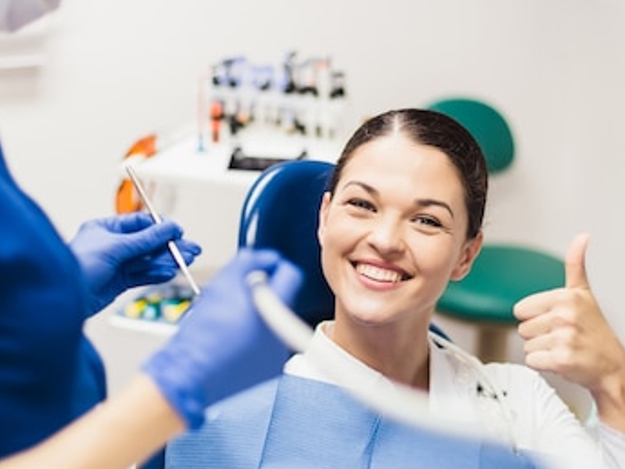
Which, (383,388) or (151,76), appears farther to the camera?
(151,76)

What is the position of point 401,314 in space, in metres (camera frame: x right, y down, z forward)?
(0.12, 0.10, 1.61)

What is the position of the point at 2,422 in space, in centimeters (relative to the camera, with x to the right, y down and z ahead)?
(-23, 14, 92)

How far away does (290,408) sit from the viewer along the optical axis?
1674 millimetres

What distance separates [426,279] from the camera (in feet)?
5.23

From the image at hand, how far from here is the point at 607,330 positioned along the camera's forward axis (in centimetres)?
134

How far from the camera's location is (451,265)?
1631mm

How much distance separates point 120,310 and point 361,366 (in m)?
1.39

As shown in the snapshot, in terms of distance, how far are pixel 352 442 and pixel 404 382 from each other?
0.39ft

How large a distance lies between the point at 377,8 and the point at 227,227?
2.31 feet

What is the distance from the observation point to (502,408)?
171 cm

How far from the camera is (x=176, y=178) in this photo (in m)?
2.73

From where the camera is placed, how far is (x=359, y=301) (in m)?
1.59

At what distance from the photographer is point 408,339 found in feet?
5.58

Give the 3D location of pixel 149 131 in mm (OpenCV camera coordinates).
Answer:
(-416, -264, 3158)

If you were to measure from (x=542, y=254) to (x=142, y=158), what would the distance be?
3.51ft

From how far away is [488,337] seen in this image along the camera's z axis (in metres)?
3.21

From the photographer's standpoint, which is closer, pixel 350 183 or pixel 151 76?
pixel 350 183

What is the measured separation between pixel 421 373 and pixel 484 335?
1487 mm

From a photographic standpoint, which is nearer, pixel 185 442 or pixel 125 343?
pixel 185 442

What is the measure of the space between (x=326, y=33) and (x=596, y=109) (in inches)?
29.8
